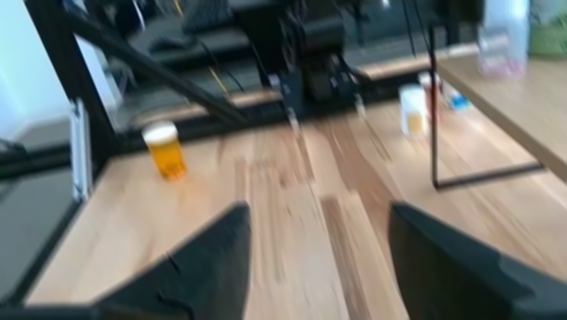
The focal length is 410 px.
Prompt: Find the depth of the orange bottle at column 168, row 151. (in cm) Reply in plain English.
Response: The range from the camera to the orange bottle at column 168, row 151 is 57.7 cm.

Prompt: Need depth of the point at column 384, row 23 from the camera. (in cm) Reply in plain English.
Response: Relative to the camera, the point at column 384, row 23 sits at a depth of 329.4 cm.

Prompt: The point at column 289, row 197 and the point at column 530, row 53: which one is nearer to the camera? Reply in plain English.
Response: Between the point at column 289, row 197 and the point at column 530, row 53, the one closer to the camera is the point at column 530, row 53.

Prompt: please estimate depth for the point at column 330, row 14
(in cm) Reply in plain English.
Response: The point at column 330, row 14 sits 57.8 cm from the camera.

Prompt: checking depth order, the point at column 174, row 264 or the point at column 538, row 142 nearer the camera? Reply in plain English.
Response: In the comparison between the point at column 174, row 264 and the point at column 538, row 142, the closer to the camera is the point at column 174, row 264.

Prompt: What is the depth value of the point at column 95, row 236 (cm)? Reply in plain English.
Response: The distance between the lens and the point at column 95, row 236 is 50.2 cm.

